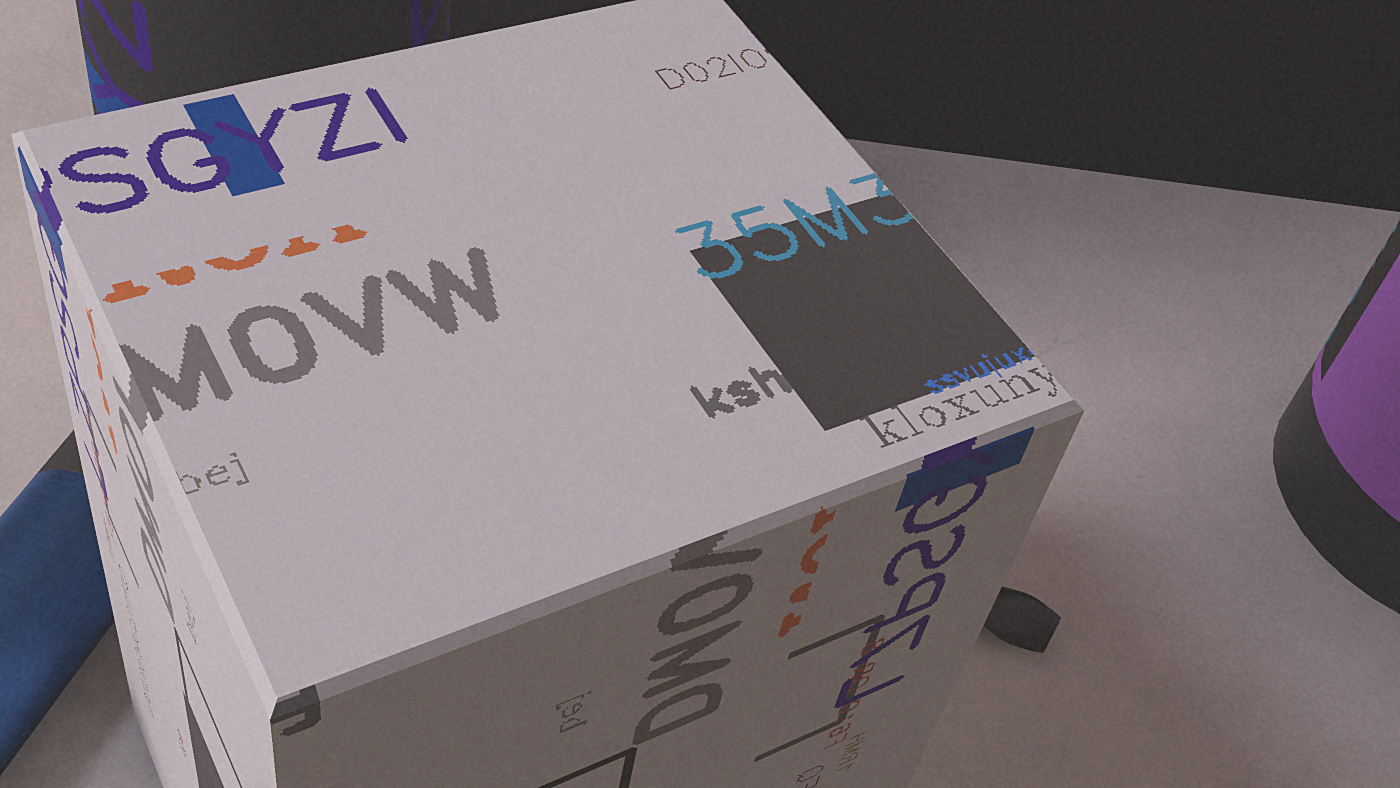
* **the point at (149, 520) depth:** 13 cm
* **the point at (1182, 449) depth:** 25 cm
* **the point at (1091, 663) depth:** 23 cm
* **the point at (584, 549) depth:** 11 cm
